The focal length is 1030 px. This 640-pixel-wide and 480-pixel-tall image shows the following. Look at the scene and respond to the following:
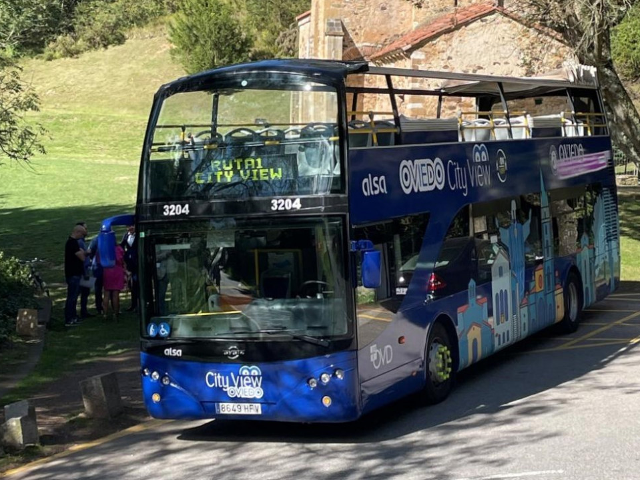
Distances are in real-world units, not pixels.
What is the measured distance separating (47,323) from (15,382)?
4543 mm

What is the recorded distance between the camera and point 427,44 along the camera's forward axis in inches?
1365

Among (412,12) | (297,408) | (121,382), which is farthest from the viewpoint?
(412,12)

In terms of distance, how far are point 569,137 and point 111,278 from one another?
8280 millimetres

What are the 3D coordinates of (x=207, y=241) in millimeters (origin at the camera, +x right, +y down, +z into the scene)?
(-1099, 13, 10061)

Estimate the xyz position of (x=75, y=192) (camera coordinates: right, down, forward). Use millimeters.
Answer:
(-10369, -2011, 43830)

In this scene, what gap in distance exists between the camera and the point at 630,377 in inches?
502

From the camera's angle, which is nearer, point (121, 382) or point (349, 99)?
point (349, 99)

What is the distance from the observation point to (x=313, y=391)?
31.7 ft

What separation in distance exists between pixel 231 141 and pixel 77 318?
1006 cm

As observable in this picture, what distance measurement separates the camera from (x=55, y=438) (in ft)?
35.5

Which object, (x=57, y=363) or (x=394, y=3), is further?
(x=394, y=3)

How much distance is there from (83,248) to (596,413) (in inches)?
434

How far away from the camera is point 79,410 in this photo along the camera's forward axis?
12.2 m

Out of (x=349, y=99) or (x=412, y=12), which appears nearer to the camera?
(x=349, y=99)

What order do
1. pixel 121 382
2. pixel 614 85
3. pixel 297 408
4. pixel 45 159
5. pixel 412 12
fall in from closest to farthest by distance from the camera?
pixel 297 408 → pixel 121 382 → pixel 614 85 → pixel 412 12 → pixel 45 159

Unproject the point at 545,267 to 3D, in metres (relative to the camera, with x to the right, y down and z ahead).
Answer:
(3.32, 0.40, 15.22)

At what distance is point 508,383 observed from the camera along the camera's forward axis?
12.8 metres

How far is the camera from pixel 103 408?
11513 mm

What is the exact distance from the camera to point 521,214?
47.3 feet

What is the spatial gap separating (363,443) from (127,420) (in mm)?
3029

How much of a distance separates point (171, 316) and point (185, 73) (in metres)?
62.7

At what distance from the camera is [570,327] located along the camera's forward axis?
53.6 feet
